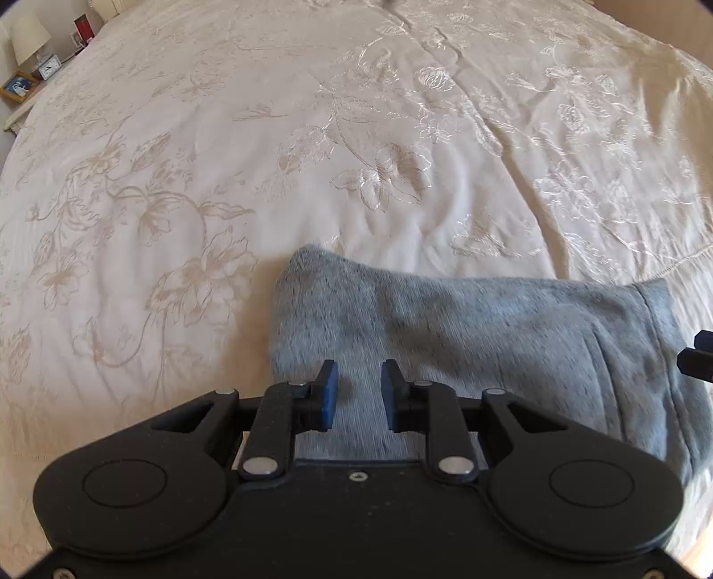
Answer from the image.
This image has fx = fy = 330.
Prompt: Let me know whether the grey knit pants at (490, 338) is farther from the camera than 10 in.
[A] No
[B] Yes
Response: A

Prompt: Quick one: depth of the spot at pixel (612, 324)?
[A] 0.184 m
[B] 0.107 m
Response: A

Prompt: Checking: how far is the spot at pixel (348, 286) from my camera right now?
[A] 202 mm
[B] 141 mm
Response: A

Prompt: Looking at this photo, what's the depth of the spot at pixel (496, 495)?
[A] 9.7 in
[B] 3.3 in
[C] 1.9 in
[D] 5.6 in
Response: C

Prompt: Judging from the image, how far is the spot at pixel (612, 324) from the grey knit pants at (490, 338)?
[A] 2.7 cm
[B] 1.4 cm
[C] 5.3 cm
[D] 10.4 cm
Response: D

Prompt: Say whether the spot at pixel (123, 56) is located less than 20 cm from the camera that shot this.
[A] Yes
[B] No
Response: B

